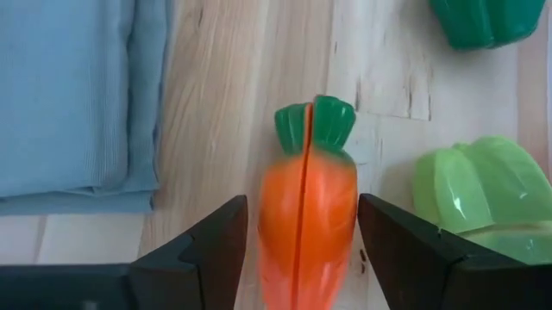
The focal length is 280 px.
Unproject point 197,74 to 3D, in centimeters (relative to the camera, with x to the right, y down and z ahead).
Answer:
(-4.0, -4.1, 13.9)

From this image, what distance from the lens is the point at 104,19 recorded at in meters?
0.112

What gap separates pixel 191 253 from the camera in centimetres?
6.2

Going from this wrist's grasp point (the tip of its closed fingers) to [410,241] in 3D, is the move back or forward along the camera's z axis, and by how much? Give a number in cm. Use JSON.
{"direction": "back", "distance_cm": 3.8}

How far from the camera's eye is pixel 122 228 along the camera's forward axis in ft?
0.417

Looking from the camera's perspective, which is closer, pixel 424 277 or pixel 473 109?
pixel 424 277

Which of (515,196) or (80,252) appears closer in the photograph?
(515,196)

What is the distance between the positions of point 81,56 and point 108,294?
4.10 inches

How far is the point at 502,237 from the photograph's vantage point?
9.4cm

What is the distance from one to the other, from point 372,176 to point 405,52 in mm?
67

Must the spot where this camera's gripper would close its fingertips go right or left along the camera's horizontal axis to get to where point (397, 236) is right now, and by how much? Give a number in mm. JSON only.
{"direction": "right", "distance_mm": 23}

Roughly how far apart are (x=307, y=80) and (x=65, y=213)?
0.129 metres

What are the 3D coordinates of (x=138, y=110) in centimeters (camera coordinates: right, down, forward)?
(-5.8, -1.9, 11.5)

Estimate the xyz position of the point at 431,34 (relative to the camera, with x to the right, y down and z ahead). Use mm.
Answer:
(81, -64, 145)

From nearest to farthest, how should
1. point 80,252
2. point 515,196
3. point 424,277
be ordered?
point 424,277
point 515,196
point 80,252

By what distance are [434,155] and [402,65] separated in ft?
0.192

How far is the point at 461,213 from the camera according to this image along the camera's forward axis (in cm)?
9.8

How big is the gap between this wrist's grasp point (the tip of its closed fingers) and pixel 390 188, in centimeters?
4.9

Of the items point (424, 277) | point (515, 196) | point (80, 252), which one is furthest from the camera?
point (80, 252)

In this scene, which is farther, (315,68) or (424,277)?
(315,68)

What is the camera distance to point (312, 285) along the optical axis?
93 millimetres

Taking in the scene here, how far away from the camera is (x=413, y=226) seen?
0.075 m

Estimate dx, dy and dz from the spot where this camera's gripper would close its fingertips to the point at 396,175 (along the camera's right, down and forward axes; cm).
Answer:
(4.6, -0.9, 2.5)

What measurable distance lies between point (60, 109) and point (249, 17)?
0.095 m

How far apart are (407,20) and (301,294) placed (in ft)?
0.470

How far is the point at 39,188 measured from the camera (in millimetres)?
95

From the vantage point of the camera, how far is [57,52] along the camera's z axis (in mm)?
107
